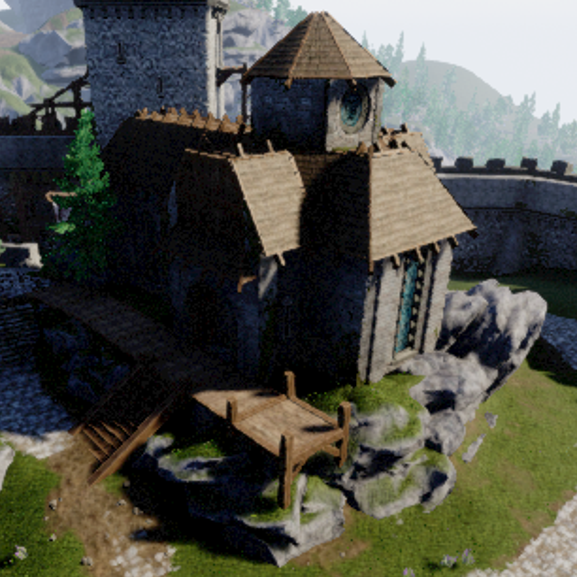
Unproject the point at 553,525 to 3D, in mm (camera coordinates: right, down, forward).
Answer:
(10427, 9467, 24156)

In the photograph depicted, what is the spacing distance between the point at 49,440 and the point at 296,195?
1452 cm

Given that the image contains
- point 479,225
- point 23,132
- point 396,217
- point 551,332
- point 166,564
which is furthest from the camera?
point 479,225

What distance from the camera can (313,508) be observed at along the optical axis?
22238 millimetres

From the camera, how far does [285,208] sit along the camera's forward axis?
24238 millimetres

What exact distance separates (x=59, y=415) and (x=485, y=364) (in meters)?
19.9

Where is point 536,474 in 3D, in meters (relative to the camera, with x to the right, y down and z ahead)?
(10.82, 8.27, 26.96)

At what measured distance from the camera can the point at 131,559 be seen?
20.6m

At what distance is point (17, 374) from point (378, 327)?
18017 millimetres

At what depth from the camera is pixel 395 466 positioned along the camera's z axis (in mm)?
24053

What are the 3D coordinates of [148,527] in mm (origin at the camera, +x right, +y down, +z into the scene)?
(-5331, 9030, 21647)

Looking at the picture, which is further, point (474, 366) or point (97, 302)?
point (97, 302)

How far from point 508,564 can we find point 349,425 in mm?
7563

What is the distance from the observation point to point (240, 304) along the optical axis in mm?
24857

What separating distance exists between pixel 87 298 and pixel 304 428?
16698 mm

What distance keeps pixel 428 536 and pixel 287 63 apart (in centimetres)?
1937

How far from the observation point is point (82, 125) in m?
31.9

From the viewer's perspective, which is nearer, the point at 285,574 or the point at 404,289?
the point at 285,574

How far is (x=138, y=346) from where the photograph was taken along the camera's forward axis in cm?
2822

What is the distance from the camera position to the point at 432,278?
2692 centimetres

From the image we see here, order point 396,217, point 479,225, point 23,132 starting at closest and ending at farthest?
1. point 396,217
2. point 23,132
3. point 479,225

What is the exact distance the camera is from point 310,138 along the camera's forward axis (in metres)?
25.5
